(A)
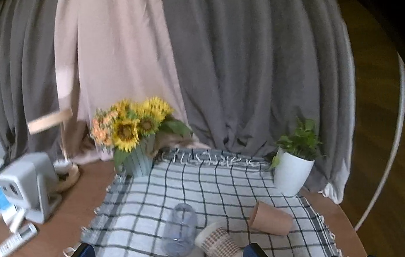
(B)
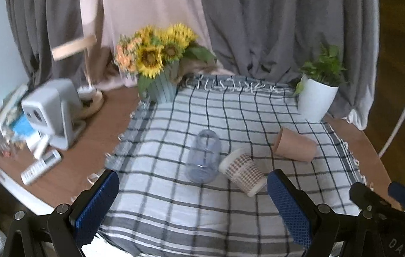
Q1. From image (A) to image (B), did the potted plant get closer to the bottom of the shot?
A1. no

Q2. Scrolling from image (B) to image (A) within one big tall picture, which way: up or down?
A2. up

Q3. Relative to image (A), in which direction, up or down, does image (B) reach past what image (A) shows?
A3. down

